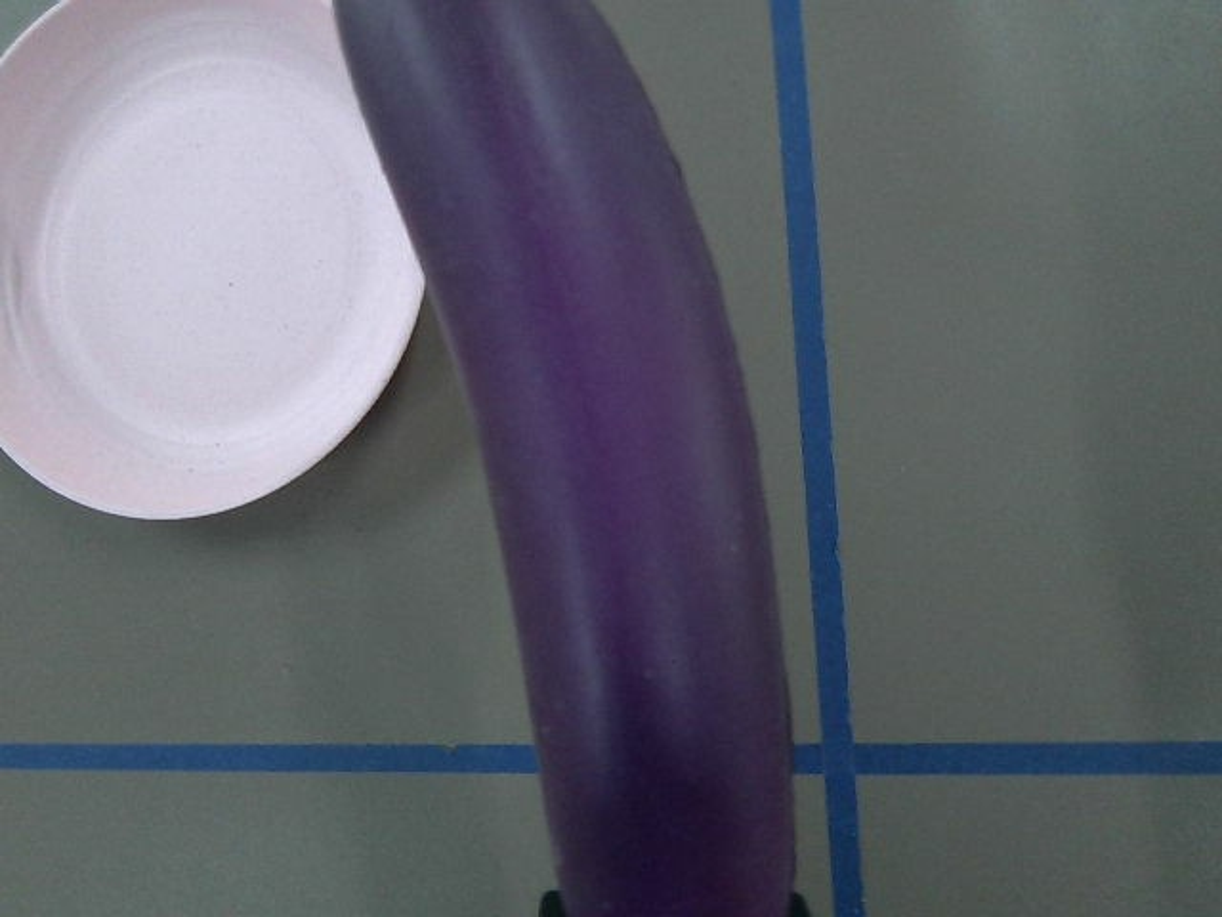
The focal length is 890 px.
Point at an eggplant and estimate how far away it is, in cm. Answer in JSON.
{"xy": [541, 191], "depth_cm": 10.4}
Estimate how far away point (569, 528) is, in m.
0.109
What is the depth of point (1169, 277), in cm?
27.9
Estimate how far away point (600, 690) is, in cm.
11.2
